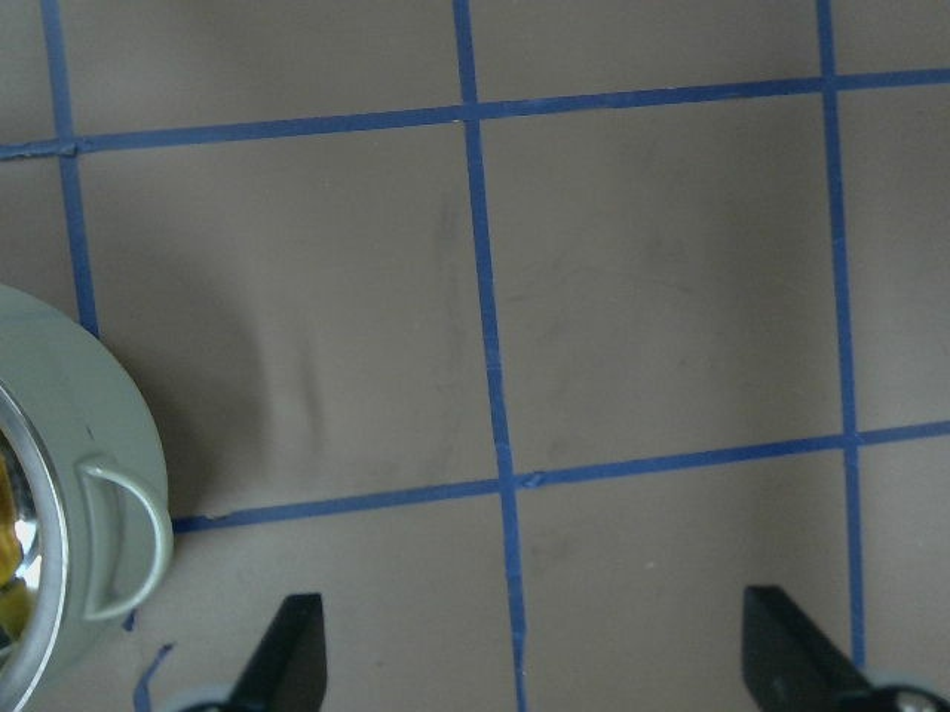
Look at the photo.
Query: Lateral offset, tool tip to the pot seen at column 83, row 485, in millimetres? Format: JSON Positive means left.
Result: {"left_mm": 188}
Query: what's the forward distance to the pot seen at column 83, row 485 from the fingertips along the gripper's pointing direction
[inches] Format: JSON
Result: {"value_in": 6}
